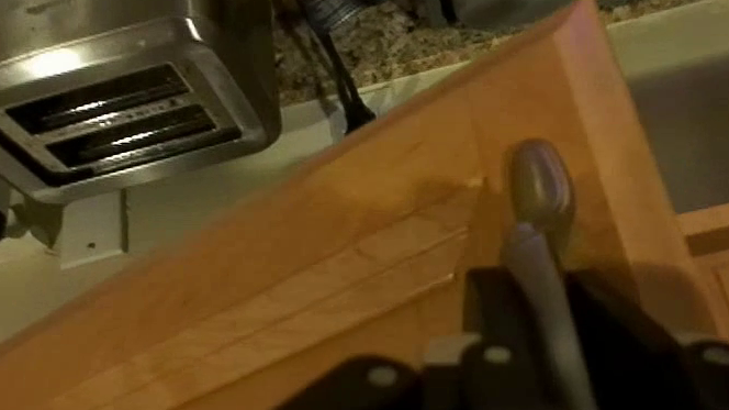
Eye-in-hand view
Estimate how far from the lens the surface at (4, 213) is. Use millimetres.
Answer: I'd say 796 millimetres.
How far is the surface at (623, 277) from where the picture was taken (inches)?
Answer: Estimated at 6.5 inches.
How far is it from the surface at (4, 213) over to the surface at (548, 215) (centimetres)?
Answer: ~72.9 centimetres
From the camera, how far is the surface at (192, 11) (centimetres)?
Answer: Close to 62.7 centimetres.
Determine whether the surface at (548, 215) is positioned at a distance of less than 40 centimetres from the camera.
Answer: yes
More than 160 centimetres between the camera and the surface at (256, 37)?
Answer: no
